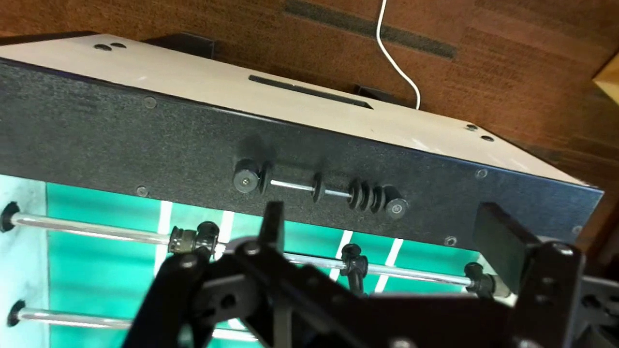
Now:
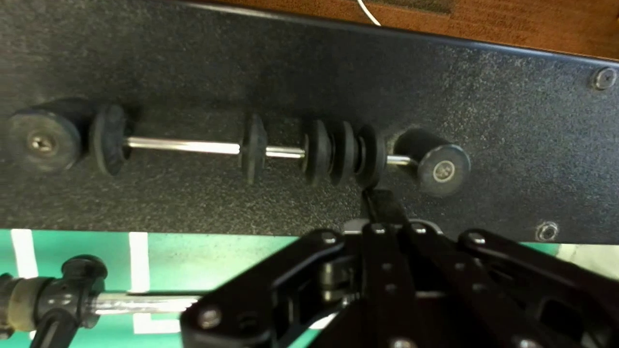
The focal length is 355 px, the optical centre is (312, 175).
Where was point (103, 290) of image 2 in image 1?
[217, 240]
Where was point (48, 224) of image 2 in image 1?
[221, 207]
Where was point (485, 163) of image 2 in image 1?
[421, 204]
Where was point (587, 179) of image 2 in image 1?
[472, 218]
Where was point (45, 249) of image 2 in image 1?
[177, 214]
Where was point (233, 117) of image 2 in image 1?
[309, 172]
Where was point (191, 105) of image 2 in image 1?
[293, 165]
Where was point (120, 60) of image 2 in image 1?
[269, 145]
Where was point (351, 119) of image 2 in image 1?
[360, 178]
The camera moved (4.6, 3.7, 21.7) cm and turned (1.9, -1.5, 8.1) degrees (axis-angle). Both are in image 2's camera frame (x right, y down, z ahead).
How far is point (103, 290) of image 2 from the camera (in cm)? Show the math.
In image 1: (217, 240)
Lens distortion: small
With the camera's turn undone = (217, 240) rotated by (-1.9, 1.5, -8.1) degrees = (237, 264)
Disparity in x = 237 - 103 = 134 px
Pixels from centre = 237 - 312 = -75 px
Depth = (focal length · move right - pixels from centre · move ahead) / disparity = (355 · 4.6 - (-75) · 21.7) / 134 = (1633 - (-1627.5)) / 134 = 3260.5 / 134 = 24.3 cm
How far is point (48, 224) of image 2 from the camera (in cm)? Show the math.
In image 1: (221, 207)
Lens distortion: small
With the camera's turn undone = (221, 207) rotated by (-1.9, 1.5, -8.1) degrees = (237, 230)
Disparity in x = 237 - 48 = 189 px
Pixels from centre = 237 - 312 = -75 px
Depth = (focal length · move right - pixels from centre · move ahead) / disparity = (355 · 4.6 - (-75) · 21.7) / 189 = (1633 - (-1627.5)) / 189 = 3260.5 / 189 = 17.3 cm
